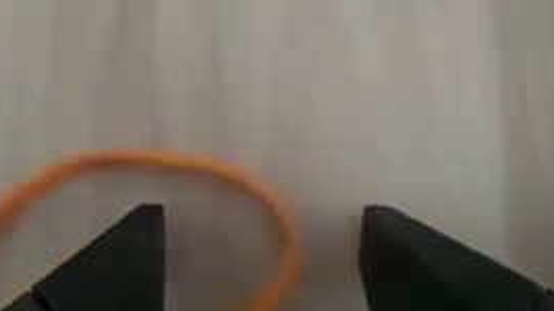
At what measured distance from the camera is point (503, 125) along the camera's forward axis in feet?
0.378

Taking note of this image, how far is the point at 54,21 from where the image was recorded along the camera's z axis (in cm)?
11.1

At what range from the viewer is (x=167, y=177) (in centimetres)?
11.1

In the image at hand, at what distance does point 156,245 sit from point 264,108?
1.29 inches

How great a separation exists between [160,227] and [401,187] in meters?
0.041

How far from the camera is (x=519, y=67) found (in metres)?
0.116

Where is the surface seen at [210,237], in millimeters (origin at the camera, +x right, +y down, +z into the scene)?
(-11, 13, 111)

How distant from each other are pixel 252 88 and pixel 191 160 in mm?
16

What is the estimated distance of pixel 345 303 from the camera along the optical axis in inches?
4.40

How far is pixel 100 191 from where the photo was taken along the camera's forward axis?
110 millimetres

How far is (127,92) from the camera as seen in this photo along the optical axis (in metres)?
0.112

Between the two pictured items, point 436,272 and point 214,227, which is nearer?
point 436,272

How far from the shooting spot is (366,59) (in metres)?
0.114

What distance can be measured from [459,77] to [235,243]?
4.6 centimetres

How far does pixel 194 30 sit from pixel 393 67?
0.112 ft

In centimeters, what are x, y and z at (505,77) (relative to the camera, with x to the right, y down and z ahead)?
(3.8, -1.3, 11.6)

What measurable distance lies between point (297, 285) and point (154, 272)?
0.031m

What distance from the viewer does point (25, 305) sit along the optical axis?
68 millimetres

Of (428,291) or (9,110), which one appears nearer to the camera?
(428,291)

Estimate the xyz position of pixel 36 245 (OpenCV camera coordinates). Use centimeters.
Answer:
(-4.0, 1.5, 10.9)

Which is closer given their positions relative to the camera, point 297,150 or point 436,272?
point 436,272
